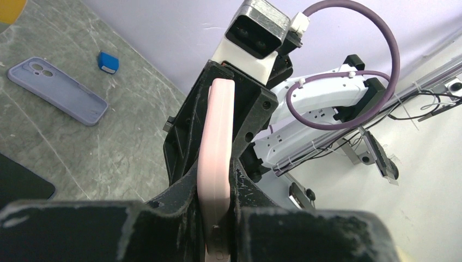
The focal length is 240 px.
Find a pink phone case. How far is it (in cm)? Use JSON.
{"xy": [214, 189], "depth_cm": 8.3}
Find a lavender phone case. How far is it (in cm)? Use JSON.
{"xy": [34, 73], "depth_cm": 41.7}
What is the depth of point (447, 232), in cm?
130.1
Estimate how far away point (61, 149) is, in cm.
38.3
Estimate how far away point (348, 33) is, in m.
0.690
